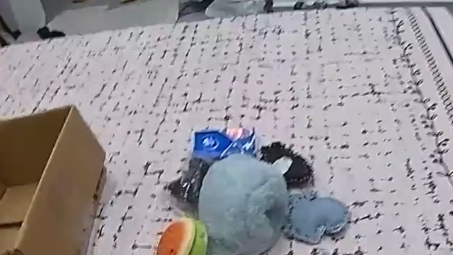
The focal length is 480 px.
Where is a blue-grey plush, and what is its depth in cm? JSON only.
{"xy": [244, 195], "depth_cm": 40.4}
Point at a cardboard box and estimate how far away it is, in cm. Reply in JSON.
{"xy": [11, 203], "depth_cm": 52.4}
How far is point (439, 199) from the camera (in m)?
0.453
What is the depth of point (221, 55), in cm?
73.6
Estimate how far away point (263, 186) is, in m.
0.413
